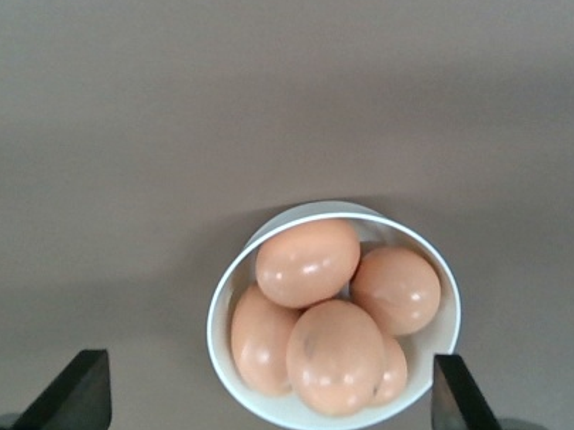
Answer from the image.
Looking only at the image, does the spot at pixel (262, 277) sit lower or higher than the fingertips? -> Higher
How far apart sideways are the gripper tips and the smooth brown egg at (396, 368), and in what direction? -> Right: 5.2 centimetres
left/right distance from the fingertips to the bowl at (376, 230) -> Right: 4.3 centimetres
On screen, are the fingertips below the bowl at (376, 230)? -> Yes
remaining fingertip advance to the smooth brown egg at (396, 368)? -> Around 9.2 centimetres
